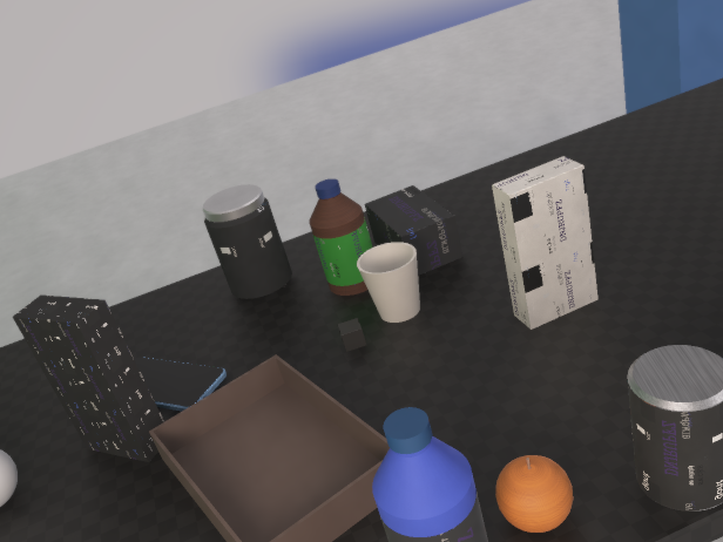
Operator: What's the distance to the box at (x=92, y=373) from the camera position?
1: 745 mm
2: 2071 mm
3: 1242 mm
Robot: 1: 745 mm
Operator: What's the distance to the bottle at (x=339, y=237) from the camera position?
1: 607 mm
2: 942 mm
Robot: 2: 942 mm
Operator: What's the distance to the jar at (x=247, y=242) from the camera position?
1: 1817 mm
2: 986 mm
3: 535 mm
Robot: 2: 986 mm
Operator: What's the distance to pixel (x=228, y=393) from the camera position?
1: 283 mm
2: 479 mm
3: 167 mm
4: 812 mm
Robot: 4: 812 mm
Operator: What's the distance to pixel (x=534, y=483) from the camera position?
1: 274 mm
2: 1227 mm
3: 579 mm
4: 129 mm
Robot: 3: 579 mm
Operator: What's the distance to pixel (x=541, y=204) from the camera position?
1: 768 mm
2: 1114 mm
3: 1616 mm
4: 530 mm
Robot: 1: 768 mm
